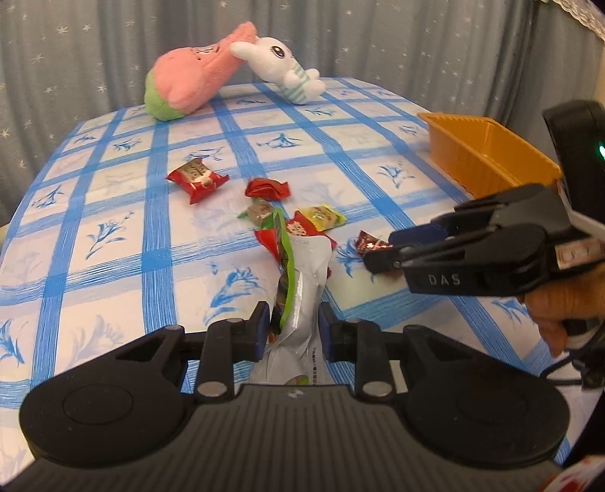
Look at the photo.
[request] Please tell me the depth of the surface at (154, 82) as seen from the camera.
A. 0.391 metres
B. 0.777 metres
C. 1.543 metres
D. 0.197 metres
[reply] A. 0.391 metres
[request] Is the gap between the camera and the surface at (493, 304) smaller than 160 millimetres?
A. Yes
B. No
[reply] B. No
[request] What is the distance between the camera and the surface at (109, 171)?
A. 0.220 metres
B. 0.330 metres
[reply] B. 0.330 metres
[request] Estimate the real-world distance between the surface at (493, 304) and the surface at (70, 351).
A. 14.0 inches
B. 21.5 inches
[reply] A. 14.0 inches
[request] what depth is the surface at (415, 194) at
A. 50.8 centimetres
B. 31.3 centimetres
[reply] B. 31.3 centimetres
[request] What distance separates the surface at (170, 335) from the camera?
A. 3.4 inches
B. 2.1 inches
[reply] A. 3.4 inches
